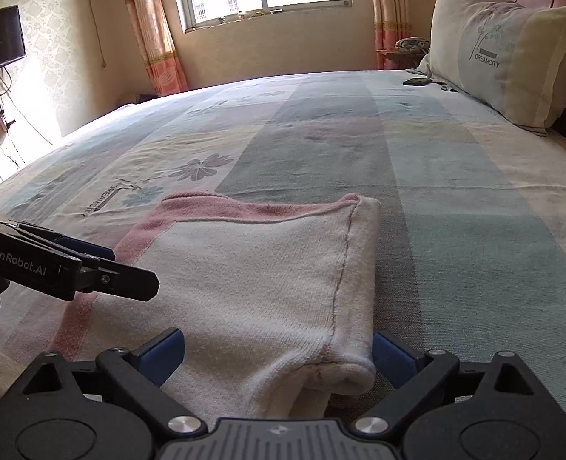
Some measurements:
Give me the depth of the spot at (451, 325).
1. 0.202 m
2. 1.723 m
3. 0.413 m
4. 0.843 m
1
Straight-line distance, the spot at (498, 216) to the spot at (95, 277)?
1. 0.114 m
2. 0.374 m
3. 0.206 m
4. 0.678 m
2
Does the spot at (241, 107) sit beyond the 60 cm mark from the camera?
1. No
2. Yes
2
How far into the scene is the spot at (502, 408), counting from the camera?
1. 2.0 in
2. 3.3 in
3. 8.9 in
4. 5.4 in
1
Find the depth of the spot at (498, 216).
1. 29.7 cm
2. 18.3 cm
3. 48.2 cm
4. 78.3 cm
1
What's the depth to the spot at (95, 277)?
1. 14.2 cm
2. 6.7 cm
1
